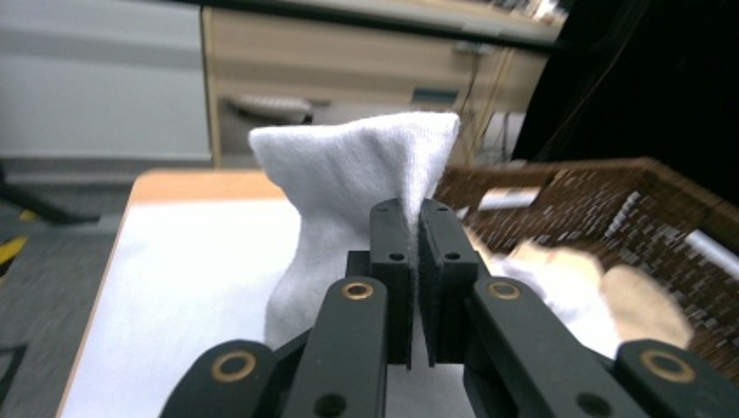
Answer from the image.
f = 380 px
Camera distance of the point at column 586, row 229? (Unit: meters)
approximately 0.489 m
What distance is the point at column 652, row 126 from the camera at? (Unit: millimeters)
approximately 1410 mm
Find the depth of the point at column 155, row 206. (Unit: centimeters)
approximately 42.1 cm
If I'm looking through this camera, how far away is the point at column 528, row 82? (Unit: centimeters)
approximately 175.4 cm
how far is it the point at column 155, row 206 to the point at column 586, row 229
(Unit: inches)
approximately 20.7 in
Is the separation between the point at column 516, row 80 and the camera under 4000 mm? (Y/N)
Y
